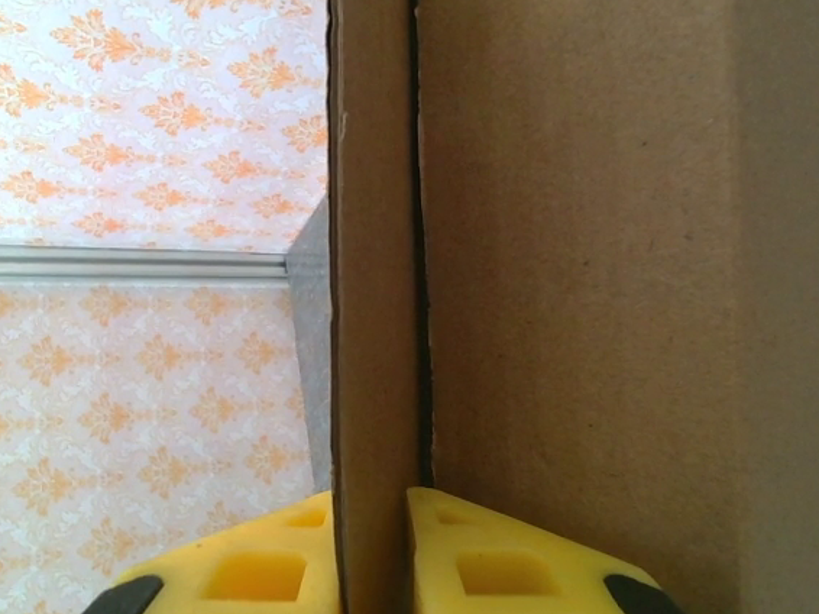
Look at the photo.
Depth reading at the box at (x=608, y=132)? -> around 0.087 m
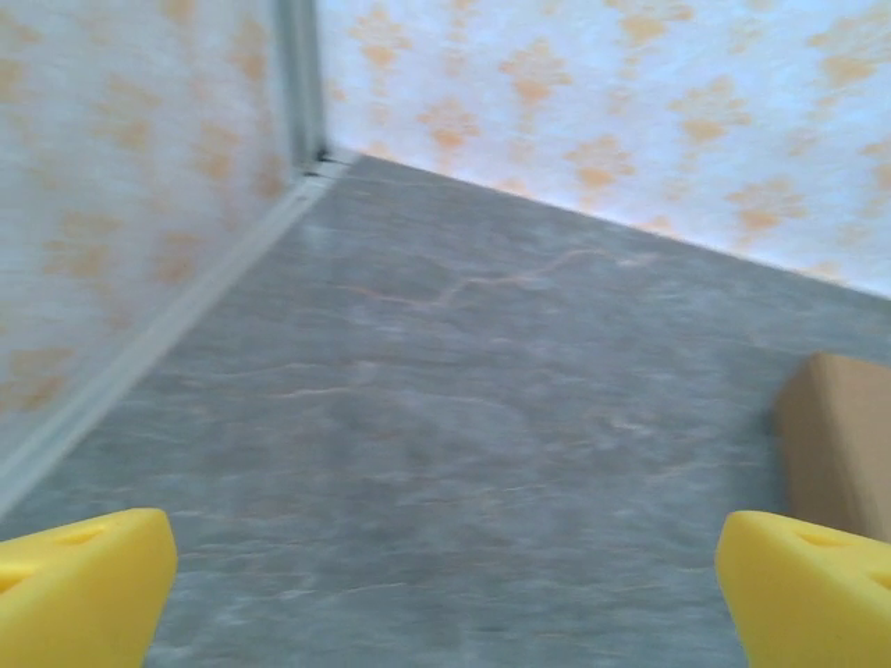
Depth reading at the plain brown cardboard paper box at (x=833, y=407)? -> around 0.293 m
